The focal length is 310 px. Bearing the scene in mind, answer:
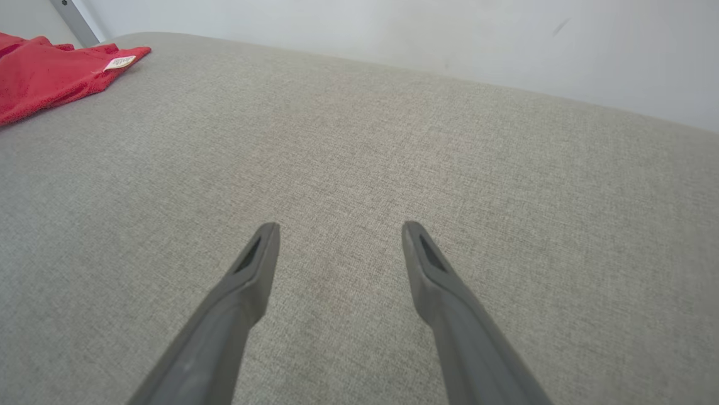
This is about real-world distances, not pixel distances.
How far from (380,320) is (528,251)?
78 millimetres

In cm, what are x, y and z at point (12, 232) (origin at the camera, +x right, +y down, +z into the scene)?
(-22.7, 2.0, 18.2)

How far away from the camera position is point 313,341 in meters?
0.129

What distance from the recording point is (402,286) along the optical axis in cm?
14.0

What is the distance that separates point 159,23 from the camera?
2.067ft

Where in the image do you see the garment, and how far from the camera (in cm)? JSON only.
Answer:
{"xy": [11, 79], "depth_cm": 26.5}

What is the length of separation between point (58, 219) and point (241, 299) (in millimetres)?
196

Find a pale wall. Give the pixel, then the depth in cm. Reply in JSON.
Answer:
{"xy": [390, 22], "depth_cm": 39.8}

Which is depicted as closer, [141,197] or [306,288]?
[306,288]

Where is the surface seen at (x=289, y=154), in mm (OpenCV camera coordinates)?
(-46, -32, 200)

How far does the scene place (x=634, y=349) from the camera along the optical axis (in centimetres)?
11.9

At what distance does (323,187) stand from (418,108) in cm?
10.2

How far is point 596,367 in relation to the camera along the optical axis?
0.116 metres

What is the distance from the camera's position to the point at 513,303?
0.133 metres

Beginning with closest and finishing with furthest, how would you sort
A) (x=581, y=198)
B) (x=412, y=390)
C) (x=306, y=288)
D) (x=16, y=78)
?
(x=412, y=390)
(x=306, y=288)
(x=581, y=198)
(x=16, y=78)

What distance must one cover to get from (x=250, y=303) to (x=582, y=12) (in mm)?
399

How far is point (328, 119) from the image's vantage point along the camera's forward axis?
0.222m

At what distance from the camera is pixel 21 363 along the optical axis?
0.440ft

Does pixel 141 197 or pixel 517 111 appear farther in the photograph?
pixel 517 111
